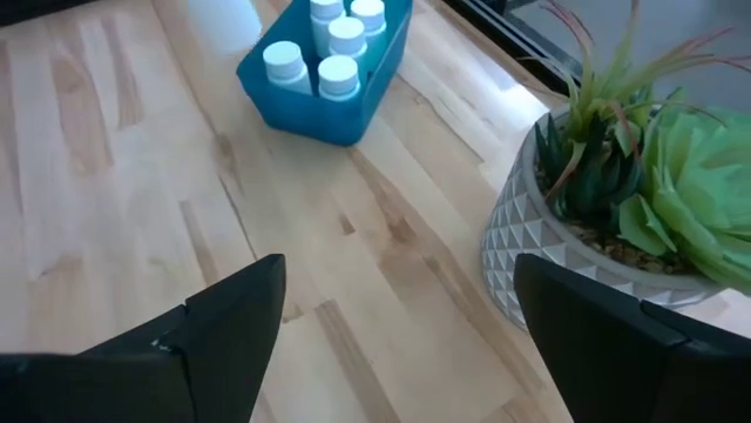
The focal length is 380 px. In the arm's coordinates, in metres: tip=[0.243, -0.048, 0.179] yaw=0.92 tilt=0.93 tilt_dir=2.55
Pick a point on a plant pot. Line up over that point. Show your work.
Plant pot: pixel (563, 253)
Going straight down, the gripper lands at: (408, 381)
Gap right in the picture: about 0.081 m
Gap up in the picture: about 0.043 m
Picture right, in the arm's axes = (cos(yaw), sin(yaw)) = (cos(0.92), sin(0.92)) = (0.606, 0.796)
Picture up, in the arm's axes = (-sin(yaw), cos(yaw)) = (-0.796, 0.606)
Move = gap right * picture right + gap up * picture up = 0.081 * (0.606, 0.796) + 0.043 * (-0.796, 0.606) = (0.015, 0.091) m
Goal = tip + move = (0.243, -0.048) + (0.015, 0.091) = (0.258, 0.043) m
Distance to move = sqrt(0.015^2 + 0.091^2) = 0.092 m
Lined up before the move (within 0.02 m)? 0.092 >= 0.02, so no
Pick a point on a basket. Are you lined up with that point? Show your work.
Basket: pixel (335, 100)
Going straight down, the gripper lands at: (408, 381)
Gap right in the picture: about -0.054 m
Gap up in the picture: about 0.218 m
Picture right, in the arm's axes = (cos(yaw), sin(yaw)) = (cos(0.92), sin(0.92)) = (0.606, 0.796)
Picture up, in the arm's axes = (-sin(yaw), cos(yaw)) = (-0.796, 0.606)
Move = gap right * picture right + gap up * picture up = -0.054 * (0.606, 0.796) + 0.218 * (-0.796, 0.606) = (-0.206, 0.089) m
Goal = tip + move = (0.243, -0.048) + (-0.206, 0.089) = (0.037, 0.041) m
Distance to move = sqrt((-0.206)^2 + 0.089^2) = 0.224 m
Lined up (within 0.02 m)? 0.224 >= 0.02, so no
